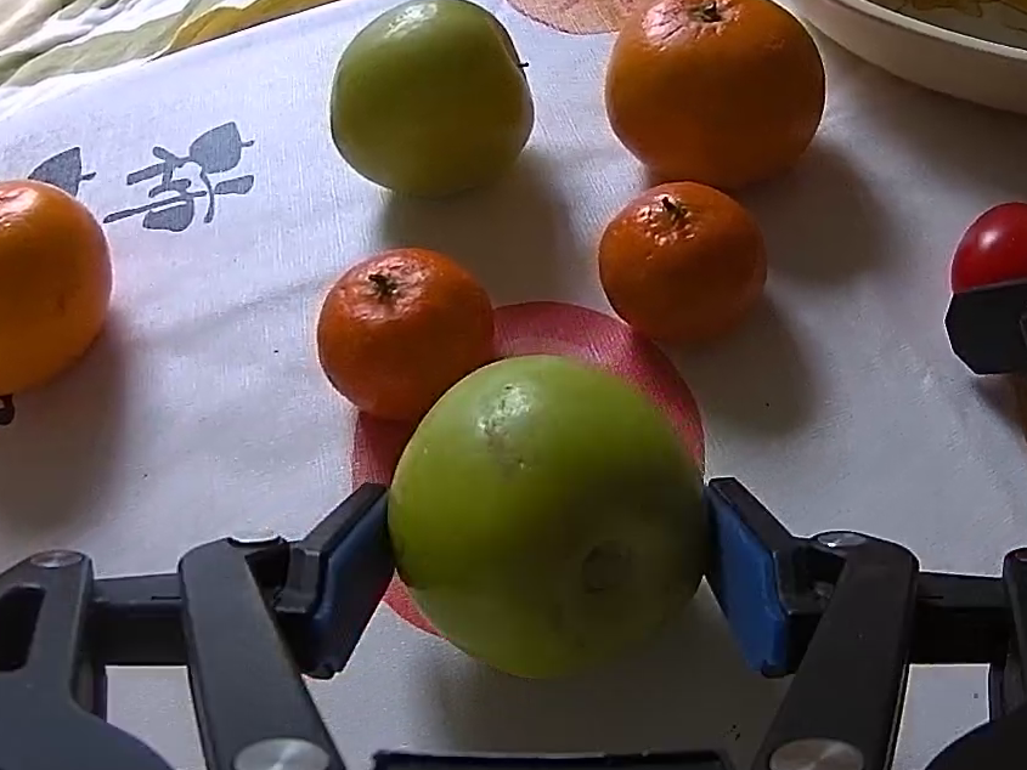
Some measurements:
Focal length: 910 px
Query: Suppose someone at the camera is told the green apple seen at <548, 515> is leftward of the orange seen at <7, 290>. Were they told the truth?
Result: no
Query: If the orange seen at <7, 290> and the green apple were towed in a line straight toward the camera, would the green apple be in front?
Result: yes
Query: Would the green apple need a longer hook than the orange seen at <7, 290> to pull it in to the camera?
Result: no
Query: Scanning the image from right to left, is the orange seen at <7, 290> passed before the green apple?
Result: no
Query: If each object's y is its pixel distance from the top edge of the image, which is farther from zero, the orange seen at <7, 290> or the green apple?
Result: the green apple
